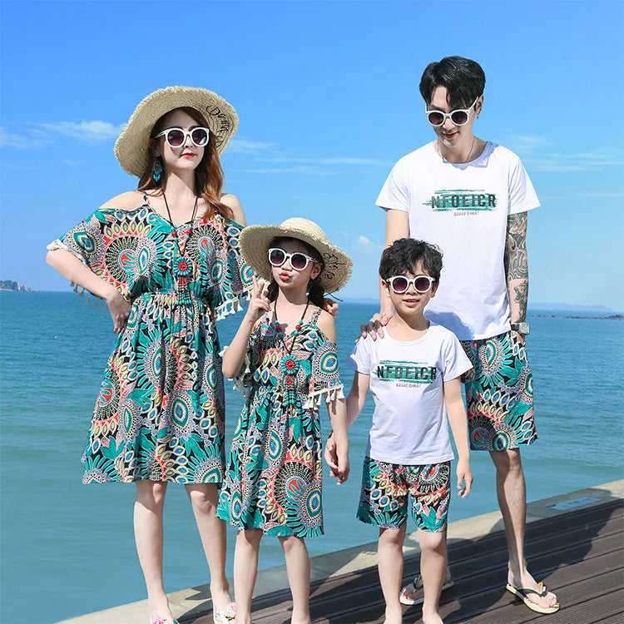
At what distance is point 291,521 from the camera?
288 cm

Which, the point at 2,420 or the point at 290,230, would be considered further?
the point at 2,420

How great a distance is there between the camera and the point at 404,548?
4.02 m

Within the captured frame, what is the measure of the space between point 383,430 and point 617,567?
151 centimetres

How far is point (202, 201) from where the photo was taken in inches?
125

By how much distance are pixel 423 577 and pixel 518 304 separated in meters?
1.12

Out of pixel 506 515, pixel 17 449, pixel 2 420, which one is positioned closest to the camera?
pixel 506 515

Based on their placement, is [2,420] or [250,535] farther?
[2,420]

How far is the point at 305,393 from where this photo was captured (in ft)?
9.53

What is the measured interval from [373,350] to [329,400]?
27 centimetres

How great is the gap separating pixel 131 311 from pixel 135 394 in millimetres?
315

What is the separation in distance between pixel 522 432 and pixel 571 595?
0.72 meters

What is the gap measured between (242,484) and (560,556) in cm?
181

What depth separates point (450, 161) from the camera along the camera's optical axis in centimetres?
327

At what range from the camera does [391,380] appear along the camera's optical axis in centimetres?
297

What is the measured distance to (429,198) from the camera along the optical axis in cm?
322

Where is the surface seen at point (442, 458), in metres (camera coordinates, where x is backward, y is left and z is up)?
(-2.96, -0.46, -0.52)

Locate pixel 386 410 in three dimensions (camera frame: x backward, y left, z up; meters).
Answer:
(-2.98, -0.27, -0.35)

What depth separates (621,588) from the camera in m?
3.45

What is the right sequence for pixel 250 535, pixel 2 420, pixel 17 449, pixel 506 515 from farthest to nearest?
pixel 2 420 → pixel 17 449 → pixel 506 515 → pixel 250 535

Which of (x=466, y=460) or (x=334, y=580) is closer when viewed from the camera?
(x=466, y=460)

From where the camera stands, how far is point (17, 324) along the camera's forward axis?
61531 mm

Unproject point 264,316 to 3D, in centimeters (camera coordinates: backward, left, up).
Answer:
(-300, 17, -2)
